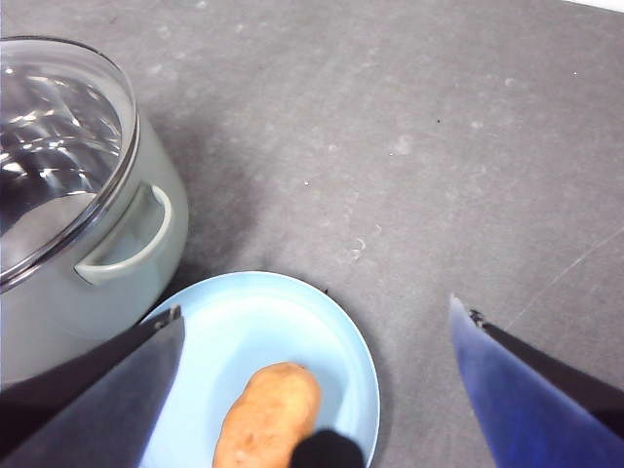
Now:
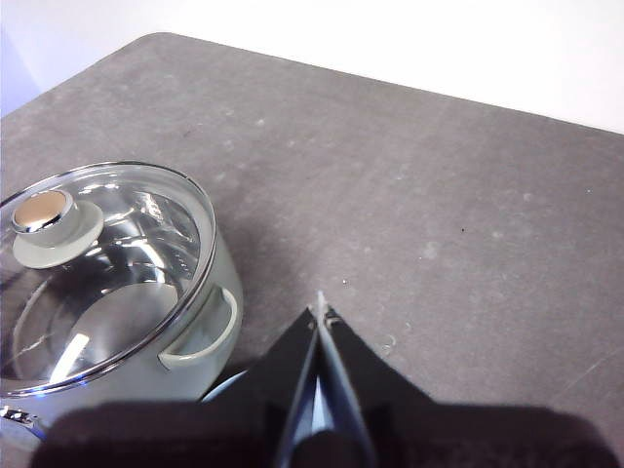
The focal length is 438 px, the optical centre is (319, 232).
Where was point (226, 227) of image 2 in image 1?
[166, 127]
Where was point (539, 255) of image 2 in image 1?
[522, 145]
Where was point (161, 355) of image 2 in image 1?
[78, 266]
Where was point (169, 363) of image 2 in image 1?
[89, 275]
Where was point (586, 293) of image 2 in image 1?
[571, 184]
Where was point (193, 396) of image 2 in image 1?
[133, 315]
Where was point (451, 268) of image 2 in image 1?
[426, 163]
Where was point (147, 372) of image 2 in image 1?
[64, 289]
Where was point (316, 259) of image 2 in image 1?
[273, 160]
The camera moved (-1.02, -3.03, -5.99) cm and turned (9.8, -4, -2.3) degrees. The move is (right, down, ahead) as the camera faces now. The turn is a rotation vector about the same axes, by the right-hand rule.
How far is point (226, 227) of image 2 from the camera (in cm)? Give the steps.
Match in image 1: (166, 127)
Lens distortion: small
With the camera's turn undone = (166, 127) rotated by (-9.8, 4, 2.3) degrees = (206, 200)
Shift in y = 200 - 227 = -27 px
Pixels from centre = 200 - 232 = -32 px
Depth = (focal length * move down - pixels from centre * move ahead) / shift = (438 * (-3.03) - (-32) * (-5.99)) / (-27) = (-1327.14 - 191.68) / (-27) = -1518.82 / (-27) = 56.3 cm
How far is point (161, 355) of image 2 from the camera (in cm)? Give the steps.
Match in image 1: (78, 266)
Lens distortion: small
With the camera's turn undone = (78, 266) rotated by (-9.8, 4, 2.3) degrees = (108, 331)
Shift in x = 108 - 161 = -53 px
Pixels from centre = 108 - 319 = -211 px
Depth = (focal length * move right - pixels from centre * move ahead) / shift = (438 * (-1.02) - (-211) * (-5.99)) / (-53) = (-446.76 - 1263.89) / (-53) = -1710.65 / (-53) = 32.3 cm
